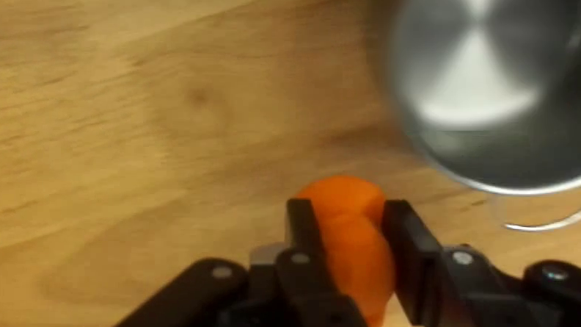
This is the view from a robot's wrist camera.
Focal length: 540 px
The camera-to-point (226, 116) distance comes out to 0.241 m.
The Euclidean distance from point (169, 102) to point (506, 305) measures 0.173 m.
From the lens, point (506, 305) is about 0.104 m away.
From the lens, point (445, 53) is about 0.232 m away.
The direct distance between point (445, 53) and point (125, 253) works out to 0.178 m.
